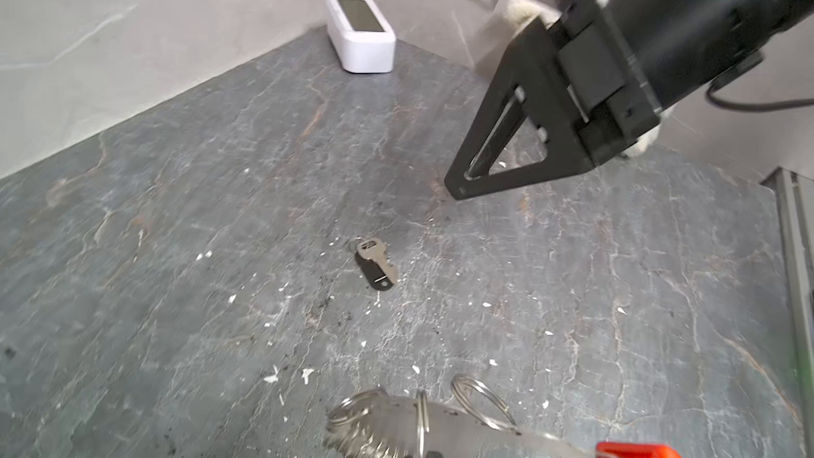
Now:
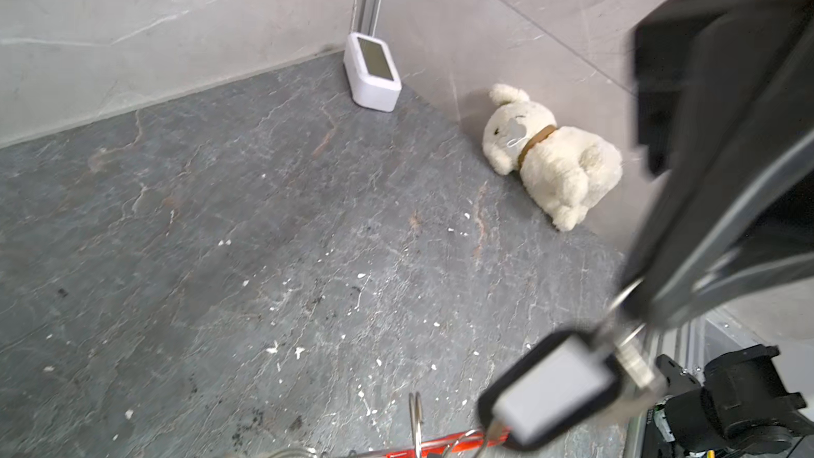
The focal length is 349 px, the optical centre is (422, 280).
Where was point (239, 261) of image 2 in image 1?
[223, 273]
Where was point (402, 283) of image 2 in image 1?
[432, 261]
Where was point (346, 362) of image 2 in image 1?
[372, 377]
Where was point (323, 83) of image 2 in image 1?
[308, 60]
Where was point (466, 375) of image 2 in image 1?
[541, 366]
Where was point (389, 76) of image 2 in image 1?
[379, 29]
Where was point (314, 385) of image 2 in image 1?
[331, 416]
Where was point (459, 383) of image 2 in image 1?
[533, 378]
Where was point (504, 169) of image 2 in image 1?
hidden
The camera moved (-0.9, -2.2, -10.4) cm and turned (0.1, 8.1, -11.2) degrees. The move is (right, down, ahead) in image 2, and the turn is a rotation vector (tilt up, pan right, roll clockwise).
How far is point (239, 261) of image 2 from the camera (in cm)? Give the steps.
Same point in image 1: (223, 273)
Lens distortion: small
Corrected for the turn = (223, 273) rotated by (-0.1, -8.1, 11.2) degrees = (158, 226)
Parallax in x = 158 − 239 = -81 px
Pixels from centre = 158 − 422 = -264 px
Depth = (focal length × move right − pixels from centre × move ahead) / parallax = (349 × (-0.9) − (-264) × (-10.4)) / (-81) = (-314.1 − 2745.6) / (-81) = -3059.7 / (-81) = 37.8 cm
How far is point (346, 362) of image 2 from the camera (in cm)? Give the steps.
Same point in image 1: (372, 377)
Lens distortion: small
Corrected for the turn = (372, 377) rotated by (-0.1, -8.1, 11.2) degrees = (302, 364)
Parallax in x = 302 − 346 = -44 px
Pixels from centre = 302 − 422 = -120 px
Depth = (focal length × move right − pixels from centre × move ahead) / parallax = (349 × (-0.9) − (-120) × (-10.4)) / (-44) = (-314.1 − 1248) / (-44) = -1562.1 / (-44) = 35.5 cm
